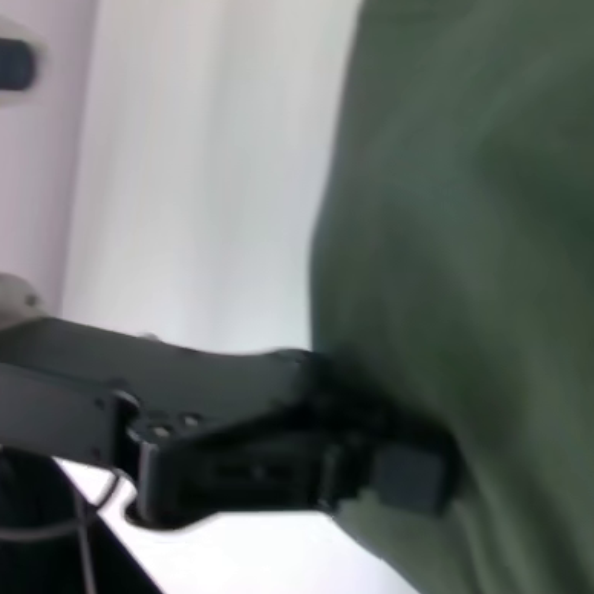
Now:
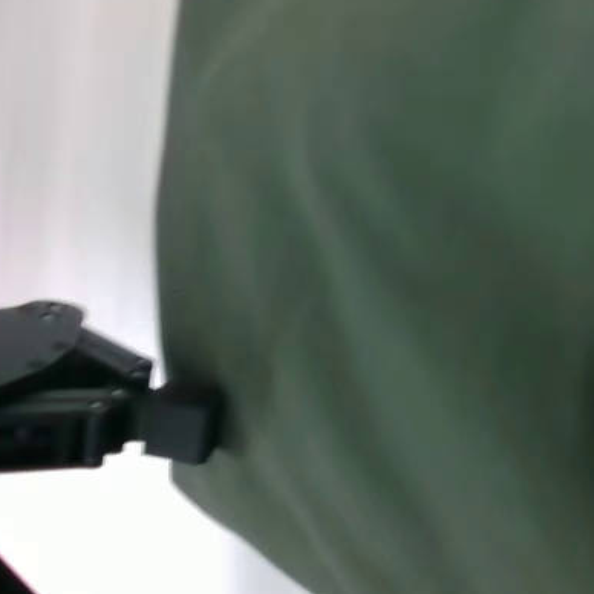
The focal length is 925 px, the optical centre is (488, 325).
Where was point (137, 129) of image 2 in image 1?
[311, 179]
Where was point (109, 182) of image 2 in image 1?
[283, 230]
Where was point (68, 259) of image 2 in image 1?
[242, 302]
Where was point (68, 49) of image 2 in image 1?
[253, 109]
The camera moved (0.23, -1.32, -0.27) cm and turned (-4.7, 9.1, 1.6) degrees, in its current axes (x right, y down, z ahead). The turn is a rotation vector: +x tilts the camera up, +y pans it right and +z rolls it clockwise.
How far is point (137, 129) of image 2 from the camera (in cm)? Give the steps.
Same point in image 1: (311, 179)
Lens distortion: small
Without the rotation = (311, 179) rotated by (4.7, -9.1, -1.6) degrees = (143, 99)
Disparity in y = 99 - 129 = -30 px
Pixels from centre = 99 - 325 = -226 px
Depth = (focal length * move down - pixels from centre * move ahead) / disparity = (925 * (-1.32) - (-226) * (-0.27)) / (-30) = (-1221 - 61.02) / (-30) = -1282.02 / (-30) = 42.7 cm
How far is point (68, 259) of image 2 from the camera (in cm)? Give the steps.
Same point in image 1: (242, 302)
Lens distortion: small
Without the rotation = (242, 302) rotated by (4.7, -9.1, -1.6) degrees = (73, 232)
Disparity in y = 232 - 259 = -27 px
Pixels from centre = 232 - 325 = -93 px
Depth = (focal length * move down - pixels from centre * move ahead) / disparity = (925 * (-1.32) - (-93) * (-0.27)) / (-27) = (-1221 - 25.11) / (-27) = -1246.11 / (-27) = 46.2 cm
